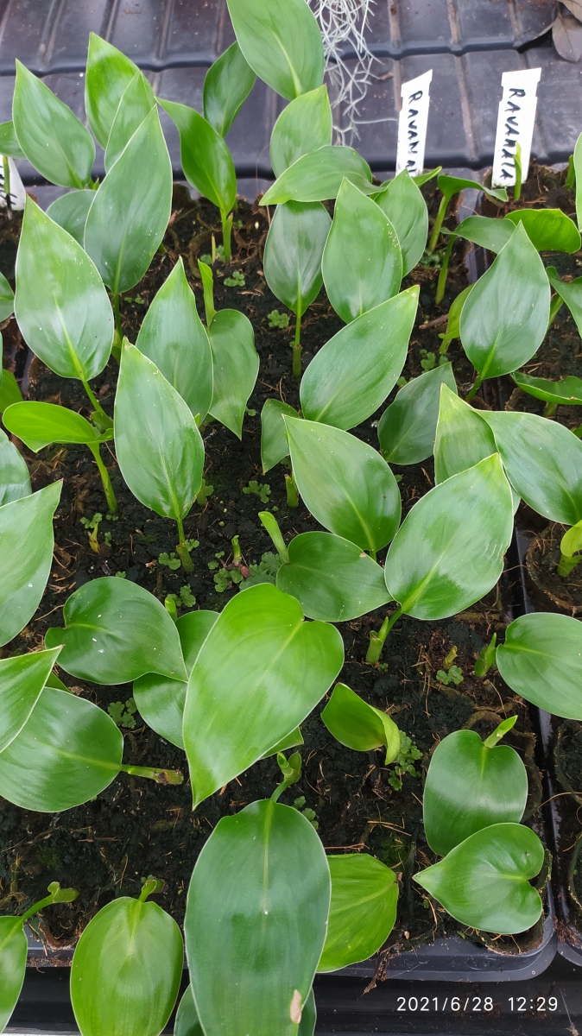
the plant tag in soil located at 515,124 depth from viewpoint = 0.541 m
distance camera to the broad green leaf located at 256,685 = 0.321 m
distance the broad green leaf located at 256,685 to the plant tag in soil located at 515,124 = 0.419 m
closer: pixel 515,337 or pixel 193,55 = pixel 515,337
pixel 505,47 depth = 0.685 m
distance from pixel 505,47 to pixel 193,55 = 0.256 m
